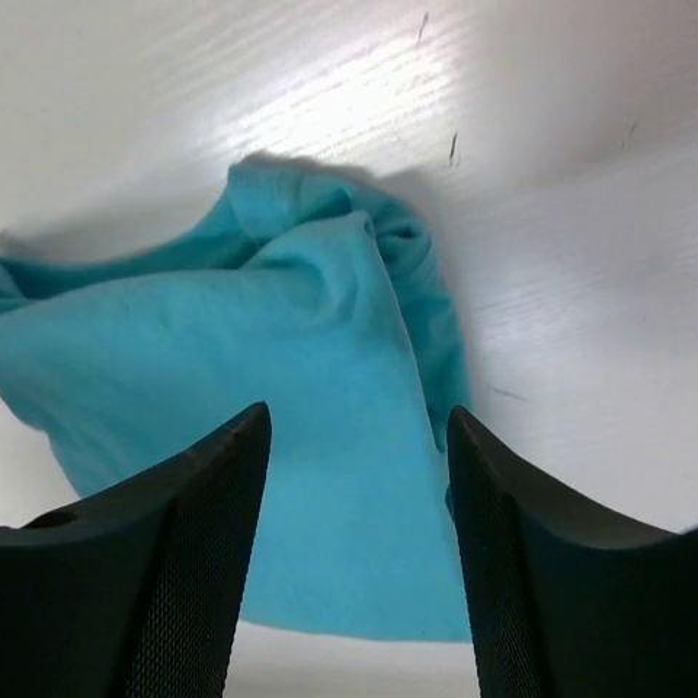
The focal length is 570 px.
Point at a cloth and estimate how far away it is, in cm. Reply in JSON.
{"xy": [303, 301], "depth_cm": 17.9}
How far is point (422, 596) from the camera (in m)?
0.24
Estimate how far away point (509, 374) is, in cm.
22.1
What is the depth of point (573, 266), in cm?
19.2
